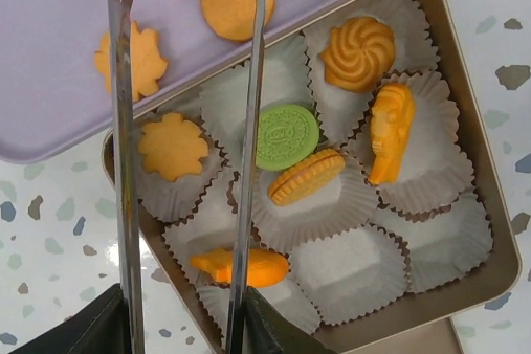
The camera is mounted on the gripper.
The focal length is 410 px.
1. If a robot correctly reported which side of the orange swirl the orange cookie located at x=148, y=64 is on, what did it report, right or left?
left
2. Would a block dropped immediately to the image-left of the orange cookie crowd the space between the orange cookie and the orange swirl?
no
